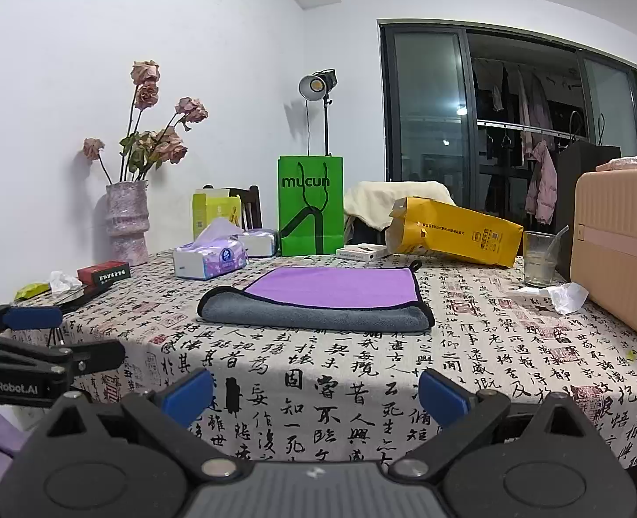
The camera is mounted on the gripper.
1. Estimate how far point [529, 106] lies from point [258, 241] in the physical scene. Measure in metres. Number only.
3.455
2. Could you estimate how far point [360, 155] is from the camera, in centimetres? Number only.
225.3
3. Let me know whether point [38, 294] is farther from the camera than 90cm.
No.
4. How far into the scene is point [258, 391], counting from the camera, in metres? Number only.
0.297
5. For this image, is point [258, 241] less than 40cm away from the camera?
No.
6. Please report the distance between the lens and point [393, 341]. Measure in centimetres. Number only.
34.6
